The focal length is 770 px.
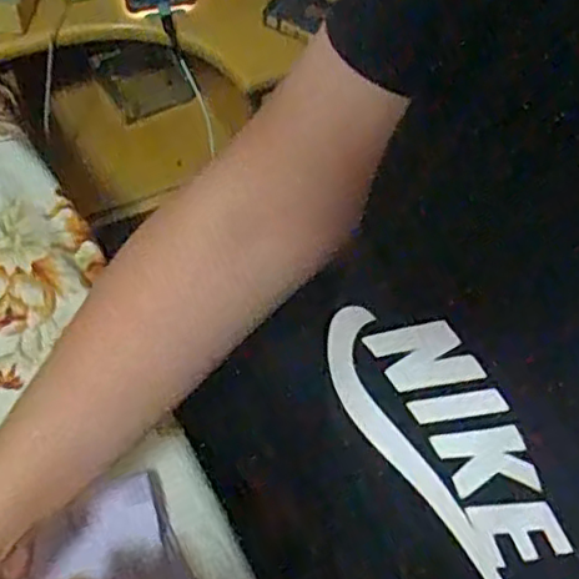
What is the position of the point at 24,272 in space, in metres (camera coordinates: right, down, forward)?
(-0.212, -0.013, 0.606)

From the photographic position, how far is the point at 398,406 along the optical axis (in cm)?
29.5

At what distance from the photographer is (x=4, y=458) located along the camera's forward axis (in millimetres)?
389

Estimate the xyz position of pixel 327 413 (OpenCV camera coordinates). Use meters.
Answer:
(0.028, 0.093, 0.586)

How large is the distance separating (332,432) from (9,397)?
24.2 cm

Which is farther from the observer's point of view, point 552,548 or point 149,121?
point 149,121

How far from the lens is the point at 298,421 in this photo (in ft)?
1.919

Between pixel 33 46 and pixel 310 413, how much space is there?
51.7 cm

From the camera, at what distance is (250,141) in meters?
0.375

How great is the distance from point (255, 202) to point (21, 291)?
0.299m

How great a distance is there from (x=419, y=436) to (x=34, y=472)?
20.1 centimetres

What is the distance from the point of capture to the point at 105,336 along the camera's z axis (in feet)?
1.281

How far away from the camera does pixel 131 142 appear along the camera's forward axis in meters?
0.975

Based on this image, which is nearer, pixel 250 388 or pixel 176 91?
pixel 250 388

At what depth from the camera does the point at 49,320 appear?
1.952ft

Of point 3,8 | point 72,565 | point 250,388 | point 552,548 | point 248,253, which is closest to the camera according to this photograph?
point 552,548

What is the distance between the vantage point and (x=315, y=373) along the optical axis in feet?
1.925

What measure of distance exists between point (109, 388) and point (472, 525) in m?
0.191

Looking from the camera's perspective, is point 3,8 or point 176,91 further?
point 176,91

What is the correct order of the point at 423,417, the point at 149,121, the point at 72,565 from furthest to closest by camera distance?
the point at 149,121 → the point at 72,565 → the point at 423,417

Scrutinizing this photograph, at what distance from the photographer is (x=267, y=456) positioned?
1.898 ft

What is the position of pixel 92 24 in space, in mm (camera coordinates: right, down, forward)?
(-218, -294, 823)

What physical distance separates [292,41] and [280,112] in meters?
0.544
